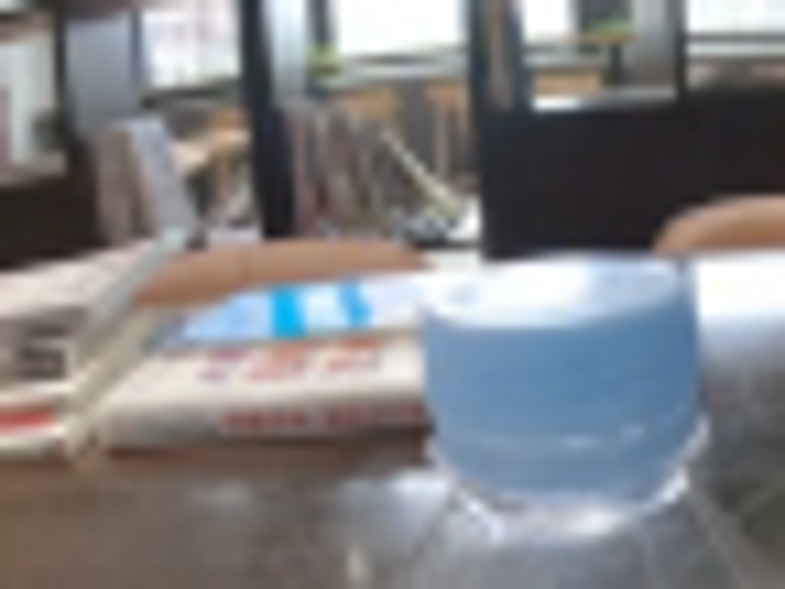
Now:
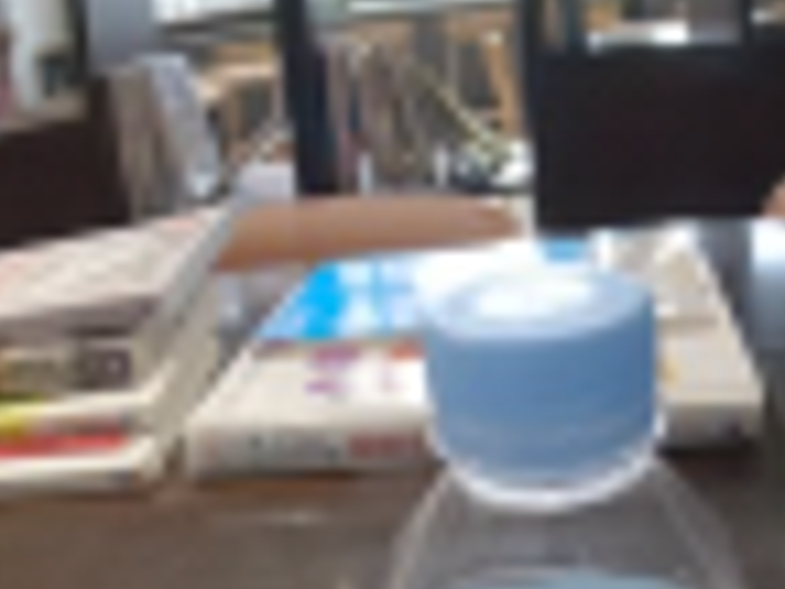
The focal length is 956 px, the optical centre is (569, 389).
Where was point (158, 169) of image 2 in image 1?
[135, 223]
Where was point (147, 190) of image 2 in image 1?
[124, 245]
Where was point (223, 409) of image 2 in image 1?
[131, 393]
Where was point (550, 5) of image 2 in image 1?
[496, 71]
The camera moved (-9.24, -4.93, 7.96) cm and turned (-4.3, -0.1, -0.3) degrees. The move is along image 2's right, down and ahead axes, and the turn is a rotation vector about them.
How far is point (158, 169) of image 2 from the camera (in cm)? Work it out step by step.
In image 1: (135, 223)
Lens distortion: too large to triangulate
Depth by eye ≈ 159.4 cm
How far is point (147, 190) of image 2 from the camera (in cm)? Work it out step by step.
In image 1: (124, 245)
Lens distortion: too large to triangulate
Depth by eye ≈ 160.4 cm
